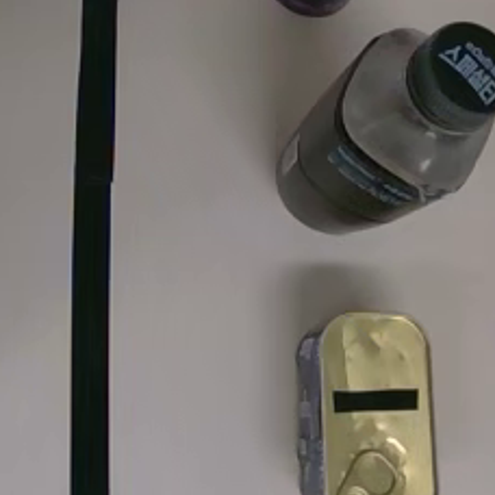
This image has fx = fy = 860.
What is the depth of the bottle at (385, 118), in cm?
36.4
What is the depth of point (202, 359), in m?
0.430
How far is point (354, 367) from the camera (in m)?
0.403
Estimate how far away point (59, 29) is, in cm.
45.5
